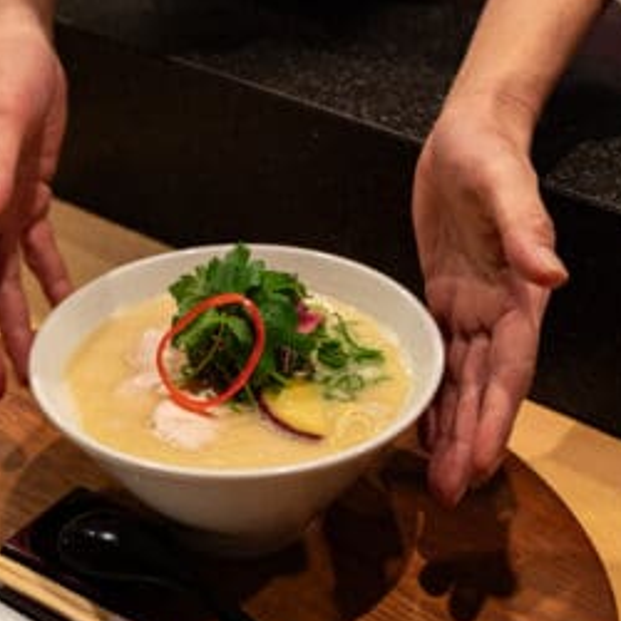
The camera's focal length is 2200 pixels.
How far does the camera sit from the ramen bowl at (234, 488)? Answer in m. Estimated at 0.913 m.
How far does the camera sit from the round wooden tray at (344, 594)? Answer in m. Estimated at 0.984 m.
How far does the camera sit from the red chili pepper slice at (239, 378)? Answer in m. Estimated at 0.970 m.
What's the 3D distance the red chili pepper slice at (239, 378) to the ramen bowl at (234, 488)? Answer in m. They're about 0.072 m apart.
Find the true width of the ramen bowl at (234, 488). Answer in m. Around 0.174 m, I'd say.
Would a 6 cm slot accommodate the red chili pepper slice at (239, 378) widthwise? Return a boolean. true
